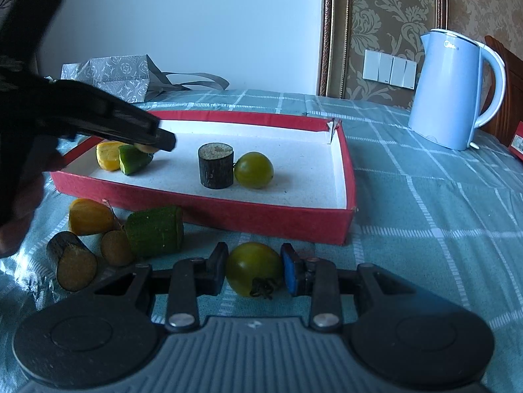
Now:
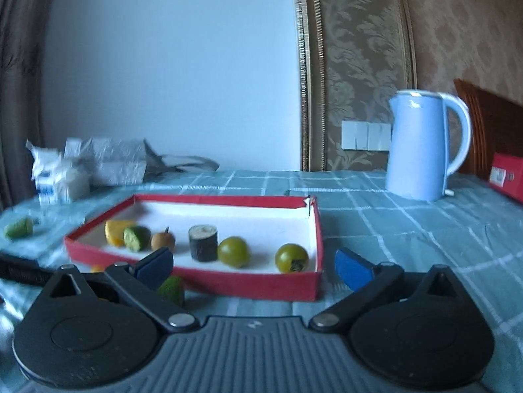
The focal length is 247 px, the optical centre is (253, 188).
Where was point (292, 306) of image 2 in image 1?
[315, 248]
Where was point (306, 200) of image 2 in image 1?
[329, 124]
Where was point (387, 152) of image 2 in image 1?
[411, 90]
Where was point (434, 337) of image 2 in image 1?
on the gripper
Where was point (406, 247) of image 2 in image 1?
[435, 193]
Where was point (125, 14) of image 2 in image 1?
out of view
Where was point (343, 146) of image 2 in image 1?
[364, 76]
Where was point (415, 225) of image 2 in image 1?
[443, 172]
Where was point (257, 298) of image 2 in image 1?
[274, 236]
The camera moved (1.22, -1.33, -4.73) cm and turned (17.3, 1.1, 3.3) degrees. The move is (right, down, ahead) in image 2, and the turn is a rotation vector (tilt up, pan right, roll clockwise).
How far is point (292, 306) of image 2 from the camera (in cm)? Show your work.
In image 1: (315, 248)
Lens distortion: too large to triangulate
Depth ~ 20.5 cm
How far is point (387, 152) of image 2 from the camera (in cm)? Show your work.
In image 1: (411, 90)
Lens distortion: too large to triangulate
Depth ~ 72.8 cm
